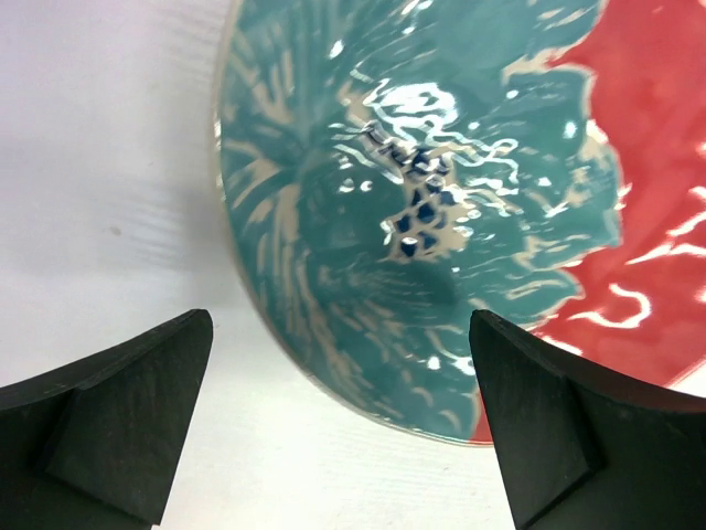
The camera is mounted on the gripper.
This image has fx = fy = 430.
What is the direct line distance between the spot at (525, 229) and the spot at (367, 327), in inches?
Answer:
about 2.6 in
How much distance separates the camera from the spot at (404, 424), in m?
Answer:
about 0.150 m
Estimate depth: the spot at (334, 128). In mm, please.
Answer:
about 125 mm
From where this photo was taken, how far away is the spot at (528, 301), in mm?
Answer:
about 165 mm
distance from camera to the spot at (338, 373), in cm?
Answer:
about 14.0 cm
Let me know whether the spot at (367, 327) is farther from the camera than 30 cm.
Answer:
no
